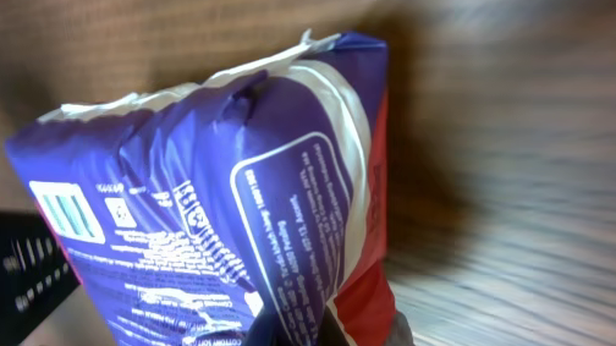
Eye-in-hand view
[request] From where this photo was taken, how far away is the spot at pixel <307, 313> (millimeters)? No need to be exact. Leave out the unit.
[reply] 81
[request] Out of the spot at pixel <488, 202> and the spot at pixel <471, 25>, which one is the farther away?
[reply] spot at pixel <488, 202>
[request] quick q: the spot at pixel <93, 325> under 800 mm from the cam? (yes/no)
[reply] Yes.
[request] Any idea how far the spot at pixel <307, 313> is from the spot at pixel <539, 1> (millimeters)? No need to be exact. Leave out the unit.
[reply] 94
[request] What's the depth of the spot at pixel <589, 278> in this frame (millimeters)? No need to be exact. Leave out the unit.
[reply] 125
